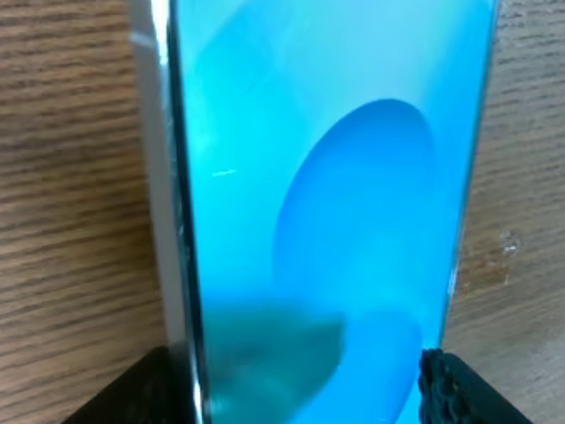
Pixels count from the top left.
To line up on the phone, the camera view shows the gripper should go up.
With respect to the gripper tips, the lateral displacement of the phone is 1 mm right.
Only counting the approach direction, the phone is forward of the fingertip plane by 9 mm.
